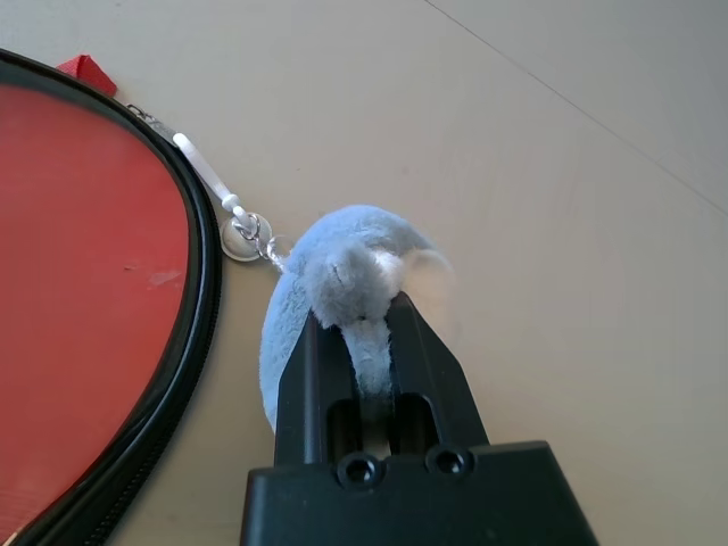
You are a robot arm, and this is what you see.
point <56, 526> distance from viewpoint	13.7 cm.
distance from point <487, 407> to point <307, 350>	14.1 cm.
viewer distance to point <110, 490>	14.8 cm.
point <307, 350> camera range	10.2 cm.
distance camera to point <502, 437>	21.1 cm.
point <30, 132> camera depth	18.5 cm.
estimated depth of point <160, 382>	16.4 cm.
point <487, 407> depth from viewpoint	21.4 cm.
